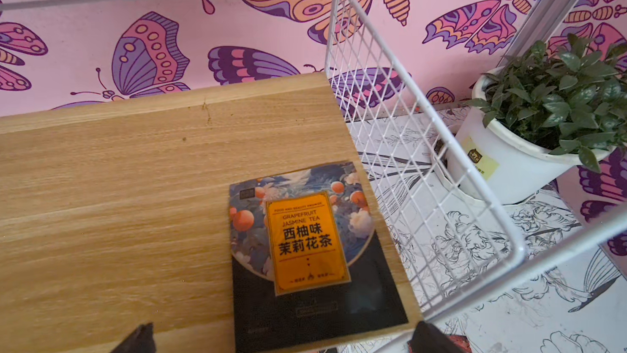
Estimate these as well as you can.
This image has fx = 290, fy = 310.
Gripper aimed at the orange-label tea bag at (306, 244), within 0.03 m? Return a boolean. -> true
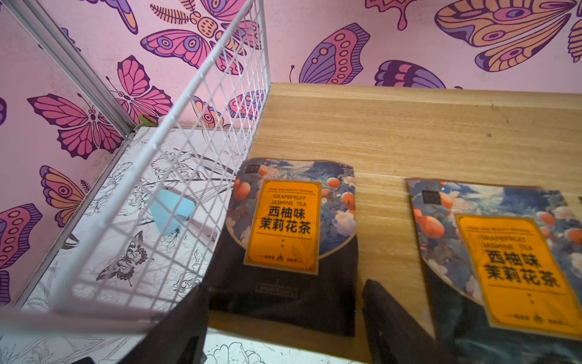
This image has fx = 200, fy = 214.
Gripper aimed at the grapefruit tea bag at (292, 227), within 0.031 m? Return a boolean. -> true
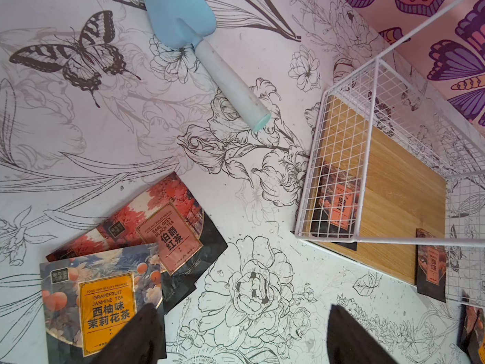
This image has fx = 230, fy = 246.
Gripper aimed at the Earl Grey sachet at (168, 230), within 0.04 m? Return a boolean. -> false
